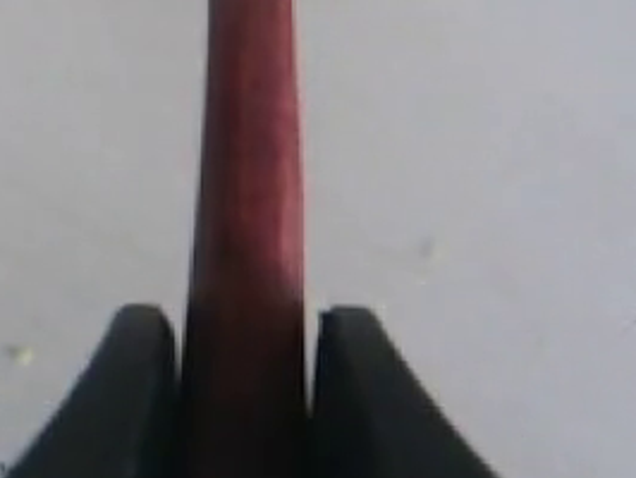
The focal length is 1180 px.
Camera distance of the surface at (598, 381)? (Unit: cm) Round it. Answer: The surface at (598, 381) sits about 18 centimeters away.
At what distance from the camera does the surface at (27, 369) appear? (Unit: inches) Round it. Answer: It's 6 inches away.
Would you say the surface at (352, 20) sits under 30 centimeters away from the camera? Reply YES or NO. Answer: YES.
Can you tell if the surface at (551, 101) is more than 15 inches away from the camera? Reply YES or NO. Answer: NO.
